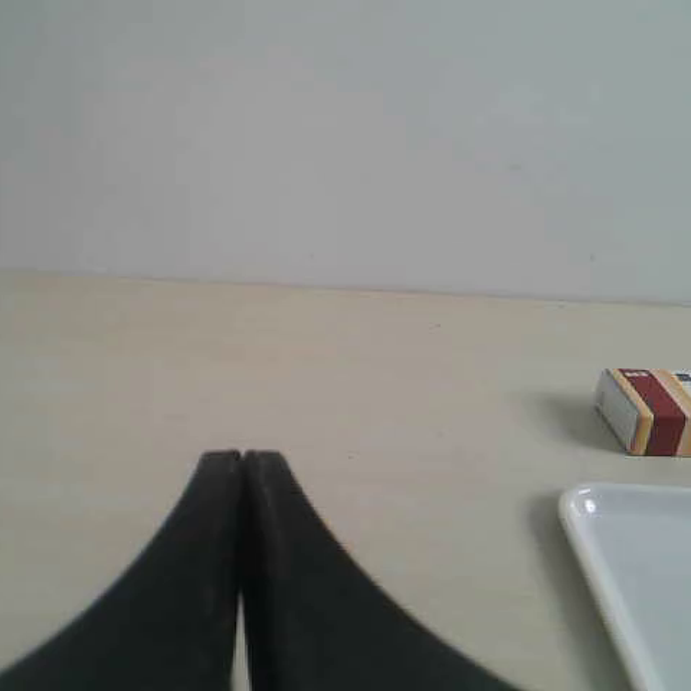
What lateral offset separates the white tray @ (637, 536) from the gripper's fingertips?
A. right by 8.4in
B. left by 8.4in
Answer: A. right by 8.4in
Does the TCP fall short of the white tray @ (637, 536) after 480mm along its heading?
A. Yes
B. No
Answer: B. No
